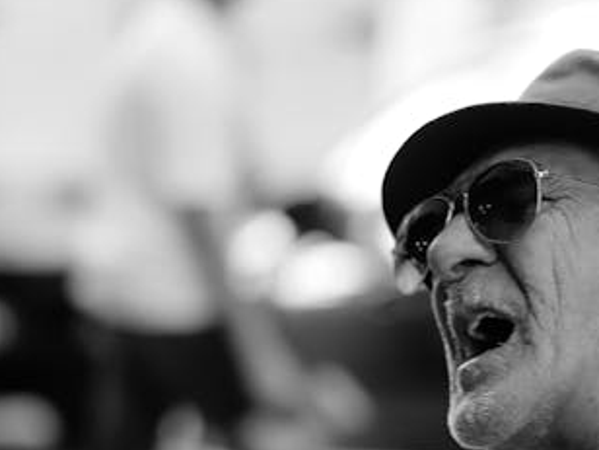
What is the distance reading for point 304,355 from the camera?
12186 mm

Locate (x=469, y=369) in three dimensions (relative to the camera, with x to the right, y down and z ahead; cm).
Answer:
(16, 13, 385)

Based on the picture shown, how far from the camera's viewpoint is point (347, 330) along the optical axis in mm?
11777

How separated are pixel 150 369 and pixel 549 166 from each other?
6.23m

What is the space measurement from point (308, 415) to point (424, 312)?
2.07ft

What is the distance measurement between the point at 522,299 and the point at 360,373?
7.91 m

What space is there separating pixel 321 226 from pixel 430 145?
8419mm

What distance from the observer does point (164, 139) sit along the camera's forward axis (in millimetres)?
9984

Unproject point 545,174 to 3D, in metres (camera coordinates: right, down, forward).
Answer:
(0.23, -0.05, 3.84)

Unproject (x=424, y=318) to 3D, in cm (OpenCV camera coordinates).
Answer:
(34, 26, 1134)

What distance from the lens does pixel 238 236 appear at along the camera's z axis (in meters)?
10.1

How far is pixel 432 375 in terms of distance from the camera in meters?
11.4

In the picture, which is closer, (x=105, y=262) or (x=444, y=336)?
(x=444, y=336)

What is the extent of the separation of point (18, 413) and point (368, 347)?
1908cm

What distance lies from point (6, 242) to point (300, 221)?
1068 centimetres

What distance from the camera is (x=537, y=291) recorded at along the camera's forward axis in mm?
3844

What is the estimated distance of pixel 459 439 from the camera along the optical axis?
12.7 feet

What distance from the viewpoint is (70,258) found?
2335 centimetres

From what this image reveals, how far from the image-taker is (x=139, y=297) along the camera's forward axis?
32.9 feet
